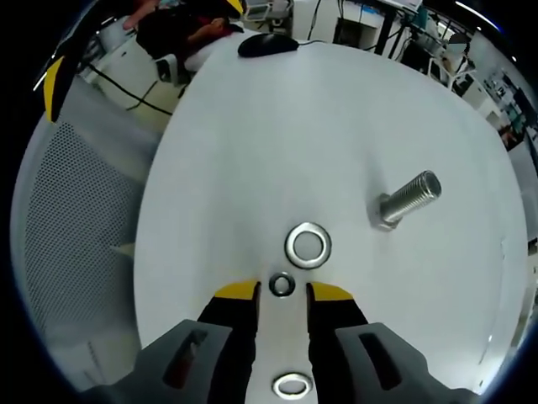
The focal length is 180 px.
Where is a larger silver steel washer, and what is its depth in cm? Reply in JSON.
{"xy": [305, 227], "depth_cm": 13.1}
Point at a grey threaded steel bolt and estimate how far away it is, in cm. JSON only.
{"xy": [421, 191], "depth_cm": 7.7}
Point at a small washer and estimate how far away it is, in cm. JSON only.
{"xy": [281, 275], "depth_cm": 12.1}
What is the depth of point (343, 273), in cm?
12.0
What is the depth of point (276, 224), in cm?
13.4
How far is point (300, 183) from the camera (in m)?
0.144
